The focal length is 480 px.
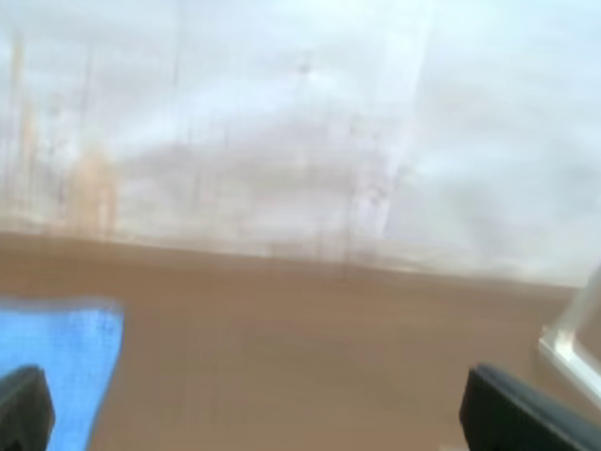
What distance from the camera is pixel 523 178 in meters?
0.697

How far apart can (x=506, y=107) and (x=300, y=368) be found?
0.446 m

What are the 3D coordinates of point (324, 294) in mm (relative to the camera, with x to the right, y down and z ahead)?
(27, 83, 589)

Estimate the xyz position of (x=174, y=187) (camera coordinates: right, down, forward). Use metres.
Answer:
(-0.162, -0.048, 0.603)

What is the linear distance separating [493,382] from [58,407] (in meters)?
0.344

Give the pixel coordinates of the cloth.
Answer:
[18,358]

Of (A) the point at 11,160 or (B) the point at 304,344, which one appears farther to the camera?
(A) the point at 11,160

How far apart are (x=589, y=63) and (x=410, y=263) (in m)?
0.346

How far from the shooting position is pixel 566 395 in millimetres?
496

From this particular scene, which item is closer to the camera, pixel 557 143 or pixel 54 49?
pixel 54 49

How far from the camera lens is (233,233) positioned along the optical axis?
0.638 meters

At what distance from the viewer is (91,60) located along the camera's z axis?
53.9cm

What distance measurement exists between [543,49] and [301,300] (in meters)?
0.444

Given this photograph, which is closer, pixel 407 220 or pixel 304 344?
pixel 304 344

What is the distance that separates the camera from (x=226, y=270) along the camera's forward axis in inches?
23.50

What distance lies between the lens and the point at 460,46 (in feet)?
2.030

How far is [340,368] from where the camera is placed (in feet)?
1.509

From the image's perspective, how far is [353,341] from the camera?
20.03 inches
